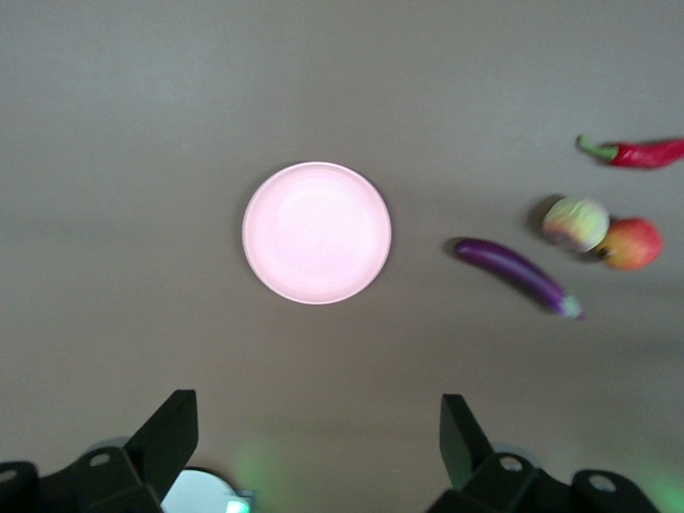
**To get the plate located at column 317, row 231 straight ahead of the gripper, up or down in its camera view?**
up

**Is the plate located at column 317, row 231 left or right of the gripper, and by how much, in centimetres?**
left 3

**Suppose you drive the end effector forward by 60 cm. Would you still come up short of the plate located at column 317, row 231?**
No

